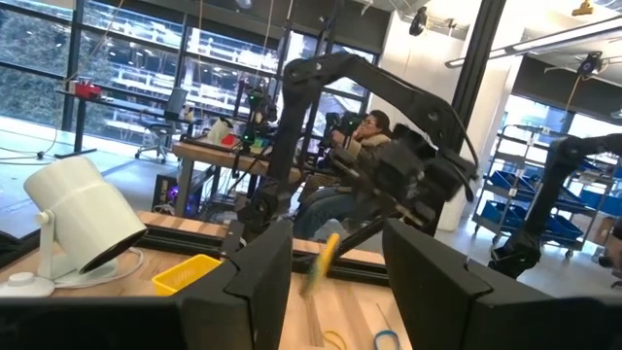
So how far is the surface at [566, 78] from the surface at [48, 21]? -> approx. 6.45 m
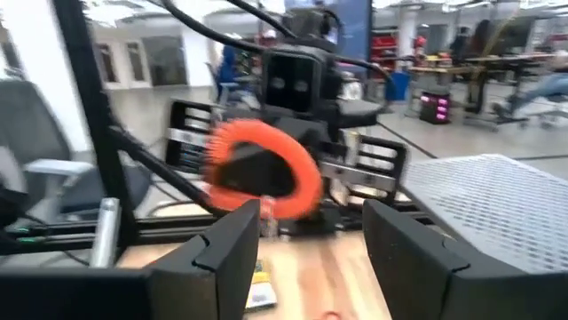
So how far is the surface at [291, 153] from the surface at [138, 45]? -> approx. 5.43 m
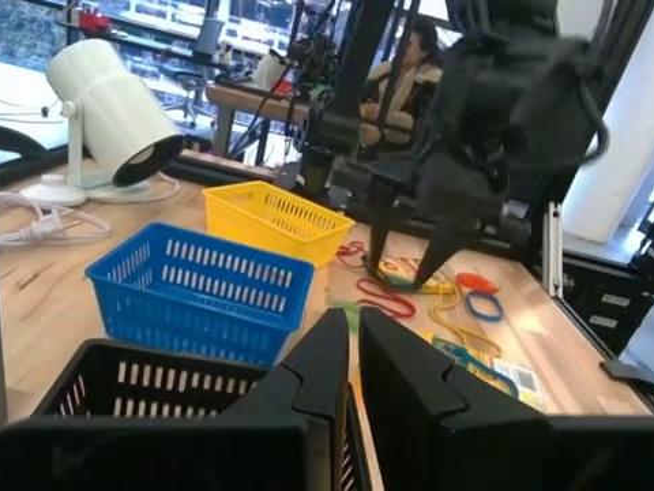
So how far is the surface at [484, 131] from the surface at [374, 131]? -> approx. 1.76 m
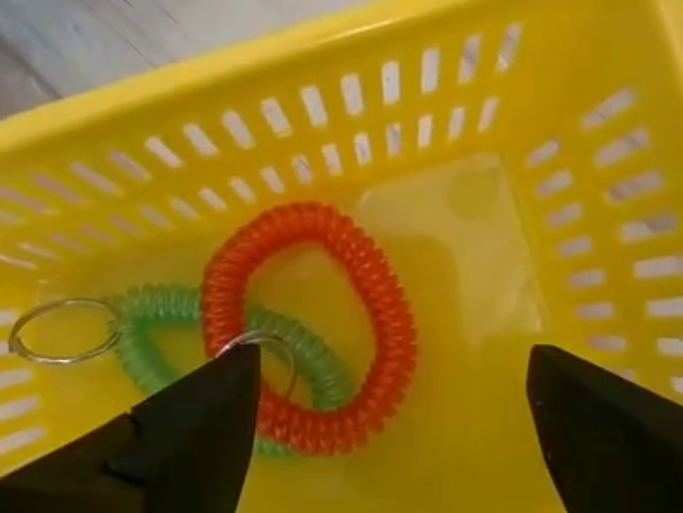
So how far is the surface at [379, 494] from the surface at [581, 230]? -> approx. 0.08 m
